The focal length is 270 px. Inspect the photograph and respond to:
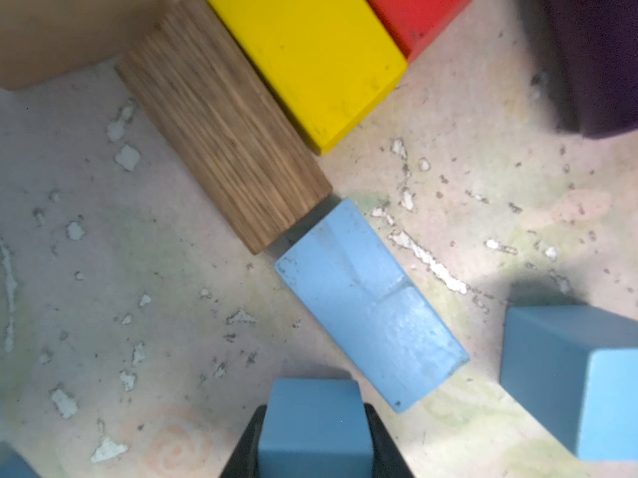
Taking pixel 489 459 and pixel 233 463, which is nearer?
pixel 233 463

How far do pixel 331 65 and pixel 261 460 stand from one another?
0.09 m

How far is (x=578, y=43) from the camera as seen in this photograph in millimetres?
71

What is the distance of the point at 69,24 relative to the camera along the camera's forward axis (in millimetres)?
67

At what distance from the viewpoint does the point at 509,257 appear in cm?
8.9

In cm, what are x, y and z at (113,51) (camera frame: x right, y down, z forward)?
(-6.0, -5.1, 8.0)

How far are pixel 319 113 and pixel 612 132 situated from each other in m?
0.07

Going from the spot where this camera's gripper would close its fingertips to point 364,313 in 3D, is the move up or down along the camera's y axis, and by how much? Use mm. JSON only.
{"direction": "up", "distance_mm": 36}

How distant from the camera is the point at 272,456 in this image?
0.07 metres

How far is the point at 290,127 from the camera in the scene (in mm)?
69

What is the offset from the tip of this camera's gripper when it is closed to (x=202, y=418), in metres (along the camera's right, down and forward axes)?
(-0.041, 0.006, 0.003)

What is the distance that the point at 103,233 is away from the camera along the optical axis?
87 millimetres

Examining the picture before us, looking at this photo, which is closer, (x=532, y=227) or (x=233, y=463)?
(x=233, y=463)

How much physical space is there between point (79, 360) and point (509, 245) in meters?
0.15

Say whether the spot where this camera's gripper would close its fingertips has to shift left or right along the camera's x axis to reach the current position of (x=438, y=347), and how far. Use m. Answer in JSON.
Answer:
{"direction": "right", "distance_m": 0.037}

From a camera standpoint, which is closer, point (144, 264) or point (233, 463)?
point (233, 463)

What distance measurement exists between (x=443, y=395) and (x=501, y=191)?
0.07m

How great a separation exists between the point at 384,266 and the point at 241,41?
64 mm

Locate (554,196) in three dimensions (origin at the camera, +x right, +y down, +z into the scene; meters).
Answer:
(0.075, -0.013, 0.087)

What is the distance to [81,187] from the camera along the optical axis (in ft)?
0.28

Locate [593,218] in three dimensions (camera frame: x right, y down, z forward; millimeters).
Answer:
(88, -6, 88)

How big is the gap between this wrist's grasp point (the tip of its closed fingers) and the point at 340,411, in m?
0.02

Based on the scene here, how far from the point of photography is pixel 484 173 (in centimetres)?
8.6

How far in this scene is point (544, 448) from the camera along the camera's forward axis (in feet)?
0.32

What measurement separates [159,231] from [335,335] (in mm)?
65
